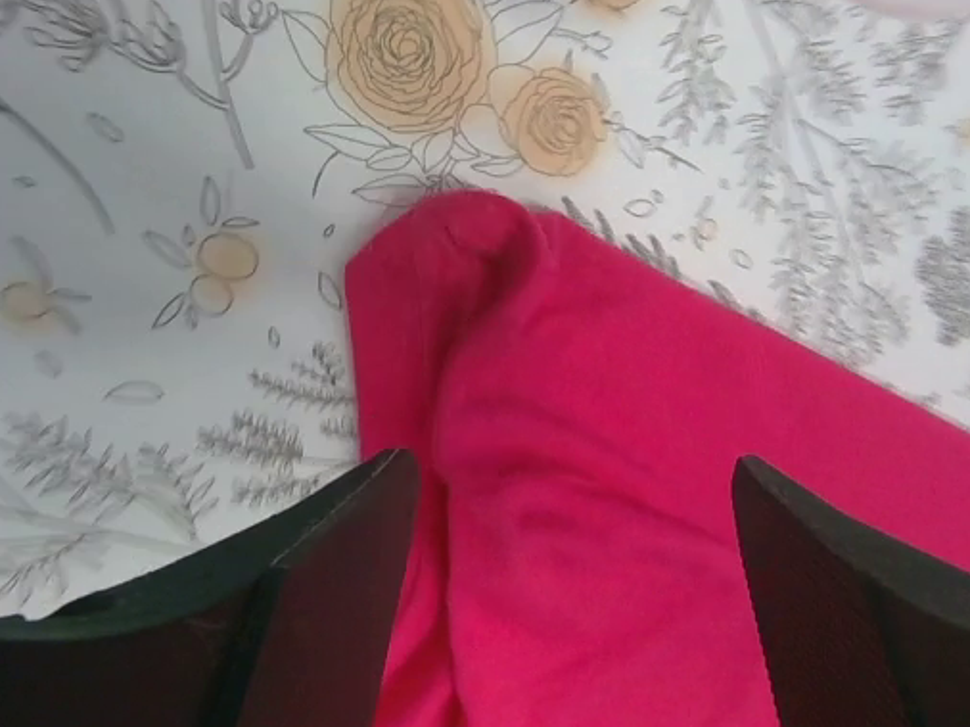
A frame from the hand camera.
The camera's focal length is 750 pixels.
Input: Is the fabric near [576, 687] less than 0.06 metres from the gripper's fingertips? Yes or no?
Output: no
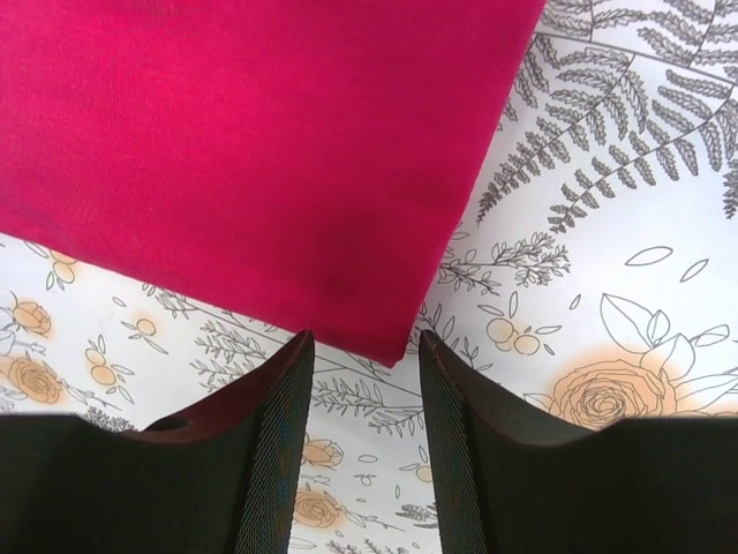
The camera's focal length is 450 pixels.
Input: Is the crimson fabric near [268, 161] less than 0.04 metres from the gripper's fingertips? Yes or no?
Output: no
